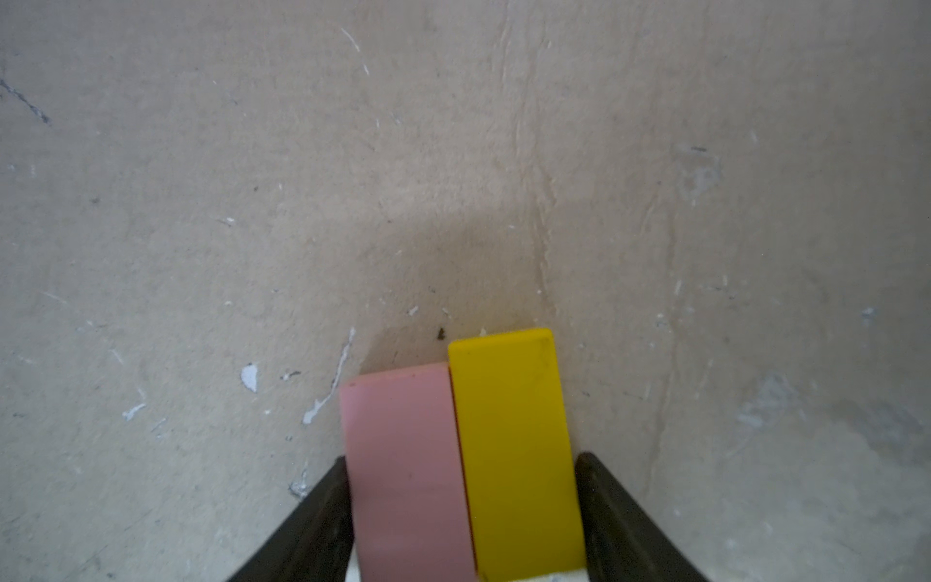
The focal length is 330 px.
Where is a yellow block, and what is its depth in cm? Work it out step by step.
Pixel: (521, 493)
Opposite edges: (463, 463), (570, 448)
Apparent size = sqrt((570 - 463)**2 + (463 - 448)**2) = 108 px
Actual size ~ 2.8 cm
Depth = focal length * actual size / apparent size = 330 * 2.8 / 108 = 8.6 cm
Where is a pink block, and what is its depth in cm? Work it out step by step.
Pixel: (399, 413)
Opposite edges: (350, 486), (461, 472)
Apparent size = sqrt((461 - 350)**2 + (486 - 472)**2) = 112 px
Actual size ~ 2.9 cm
Depth = focal length * actual size / apparent size = 330 * 2.9 / 112 = 8.5 cm
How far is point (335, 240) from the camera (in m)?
0.104
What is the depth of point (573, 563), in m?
0.082
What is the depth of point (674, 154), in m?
0.106
